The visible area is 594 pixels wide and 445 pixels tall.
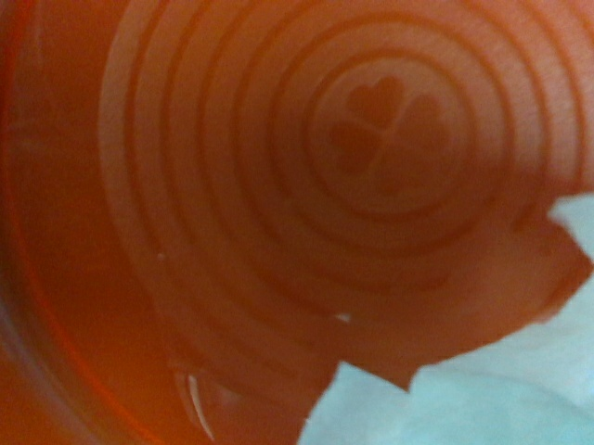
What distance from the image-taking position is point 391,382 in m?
0.109

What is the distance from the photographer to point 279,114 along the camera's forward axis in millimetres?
110

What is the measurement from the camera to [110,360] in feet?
0.363

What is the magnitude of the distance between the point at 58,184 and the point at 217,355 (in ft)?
0.149

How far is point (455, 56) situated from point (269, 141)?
0.129ft

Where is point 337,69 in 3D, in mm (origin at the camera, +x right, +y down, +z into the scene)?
(8, -30, 109)

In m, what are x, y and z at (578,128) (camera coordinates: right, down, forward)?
(0.054, -0.018, 0.109)

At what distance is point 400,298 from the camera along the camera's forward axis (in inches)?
4.32

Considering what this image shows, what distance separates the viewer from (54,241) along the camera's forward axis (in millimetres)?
111

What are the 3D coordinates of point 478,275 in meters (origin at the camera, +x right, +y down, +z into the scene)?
(0.035, 0.010, 0.110)

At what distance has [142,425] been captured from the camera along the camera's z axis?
4.36 inches

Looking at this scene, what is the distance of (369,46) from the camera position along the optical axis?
0.358ft

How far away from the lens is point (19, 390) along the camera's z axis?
106mm

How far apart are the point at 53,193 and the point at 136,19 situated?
37 millimetres

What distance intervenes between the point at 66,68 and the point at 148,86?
0.016m

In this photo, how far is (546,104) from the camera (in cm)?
10.9

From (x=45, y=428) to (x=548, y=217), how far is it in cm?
10.3

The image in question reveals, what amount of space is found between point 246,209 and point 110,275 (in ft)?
0.096
